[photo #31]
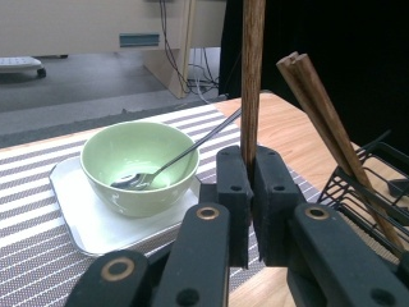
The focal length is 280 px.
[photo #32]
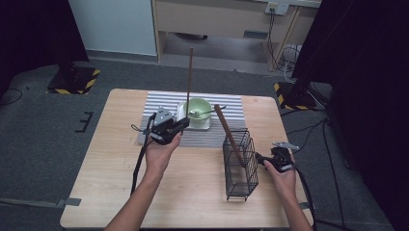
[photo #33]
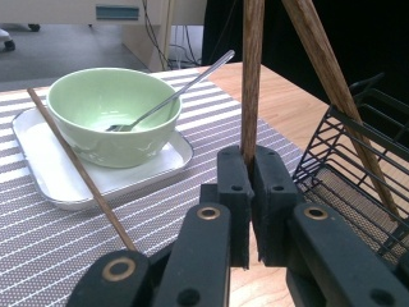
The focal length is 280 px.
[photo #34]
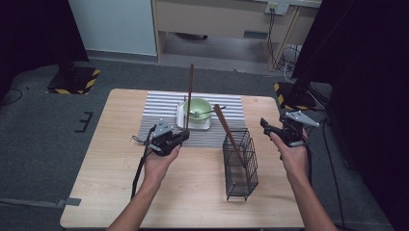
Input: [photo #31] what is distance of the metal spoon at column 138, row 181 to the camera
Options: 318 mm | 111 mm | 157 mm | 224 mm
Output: 318 mm
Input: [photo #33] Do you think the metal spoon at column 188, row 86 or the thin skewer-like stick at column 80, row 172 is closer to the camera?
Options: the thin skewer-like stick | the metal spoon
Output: the thin skewer-like stick
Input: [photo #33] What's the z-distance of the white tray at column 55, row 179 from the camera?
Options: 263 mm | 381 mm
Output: 263 mm
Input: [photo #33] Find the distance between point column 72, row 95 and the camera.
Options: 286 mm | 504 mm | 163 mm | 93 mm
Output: 286 mm
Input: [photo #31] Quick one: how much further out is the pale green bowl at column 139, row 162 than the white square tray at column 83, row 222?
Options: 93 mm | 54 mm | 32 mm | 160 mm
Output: 54 mm
